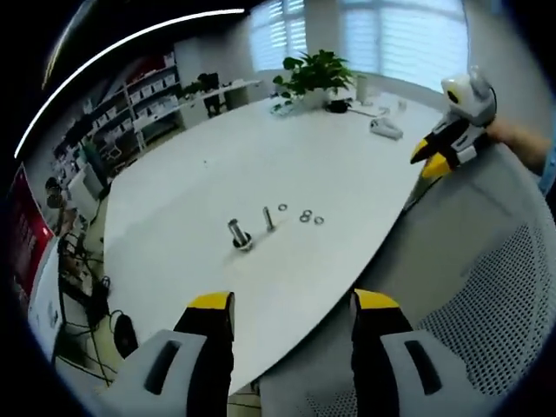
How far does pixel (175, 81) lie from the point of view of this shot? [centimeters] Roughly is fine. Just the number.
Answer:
325
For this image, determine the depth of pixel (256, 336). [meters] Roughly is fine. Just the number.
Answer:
0.22
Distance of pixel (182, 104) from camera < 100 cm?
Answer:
no
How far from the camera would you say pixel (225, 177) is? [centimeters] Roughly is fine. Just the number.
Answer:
51
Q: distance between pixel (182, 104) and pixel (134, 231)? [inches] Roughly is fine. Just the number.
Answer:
113
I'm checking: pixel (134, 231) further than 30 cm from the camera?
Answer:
yes
